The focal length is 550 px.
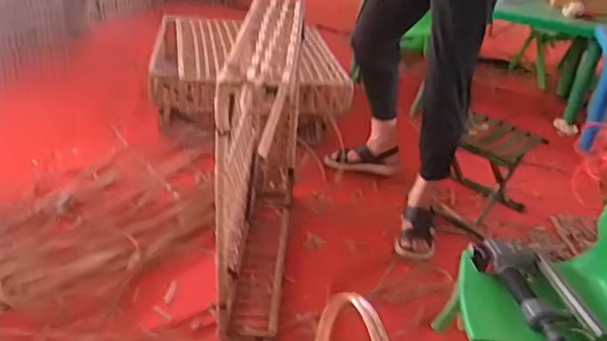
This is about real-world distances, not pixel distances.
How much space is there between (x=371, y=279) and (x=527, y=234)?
57.7cm

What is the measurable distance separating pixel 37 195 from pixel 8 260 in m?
0.351

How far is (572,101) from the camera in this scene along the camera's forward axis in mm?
2410

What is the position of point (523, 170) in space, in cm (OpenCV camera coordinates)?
(83.8, -0.1, 213.9)

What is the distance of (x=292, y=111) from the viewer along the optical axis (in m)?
1.680

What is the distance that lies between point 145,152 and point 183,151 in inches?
5.91

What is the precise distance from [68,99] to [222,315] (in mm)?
1543

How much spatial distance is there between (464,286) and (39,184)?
1326mm

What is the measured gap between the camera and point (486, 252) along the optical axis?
1.127m

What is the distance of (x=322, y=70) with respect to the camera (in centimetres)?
215.3

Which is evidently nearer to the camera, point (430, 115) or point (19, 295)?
point (19, 295)

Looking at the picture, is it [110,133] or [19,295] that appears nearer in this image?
[19,295]

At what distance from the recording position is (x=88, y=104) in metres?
2.339

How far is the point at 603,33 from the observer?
77.82 inches

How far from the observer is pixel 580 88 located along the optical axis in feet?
7.755

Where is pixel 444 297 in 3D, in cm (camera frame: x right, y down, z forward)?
(37.5, 33.8, 148.7)

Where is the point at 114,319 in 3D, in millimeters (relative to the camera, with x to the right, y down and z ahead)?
(-447, 352, 1290)

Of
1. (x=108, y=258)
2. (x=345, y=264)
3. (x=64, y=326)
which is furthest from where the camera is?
(x=345, y=264)

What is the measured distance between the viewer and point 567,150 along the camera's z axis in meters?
2.336

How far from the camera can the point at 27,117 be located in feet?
7.121

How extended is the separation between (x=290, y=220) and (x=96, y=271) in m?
0.588

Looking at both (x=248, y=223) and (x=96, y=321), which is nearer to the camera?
(x=96, y=321)

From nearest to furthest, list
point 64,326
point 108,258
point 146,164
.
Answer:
point 64,326 < point 108,258 < point 146,164
